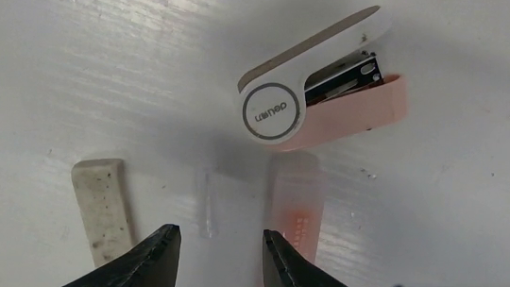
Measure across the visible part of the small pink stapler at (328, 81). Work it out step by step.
True size ≈ 5.4 cm
Edge pixels: (240, 109), (377, 66)
Size in pixels = √((377 − 240)² + (109 − 66)²) = 144 px
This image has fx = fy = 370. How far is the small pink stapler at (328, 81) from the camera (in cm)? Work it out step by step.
Distance from the camera = focal length × true size ÷ size in pixels = 370 × 5.4 ÷ 144 = 13.9 cm
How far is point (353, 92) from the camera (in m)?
0.14
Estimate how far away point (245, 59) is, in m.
0.15
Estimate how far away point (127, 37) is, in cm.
14.9
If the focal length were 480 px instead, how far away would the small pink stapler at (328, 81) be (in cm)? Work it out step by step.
Distance from the camera = focal length × true size ÷ size in pixels = 480 × 5.4 ÷ 144 = 18.0 cm
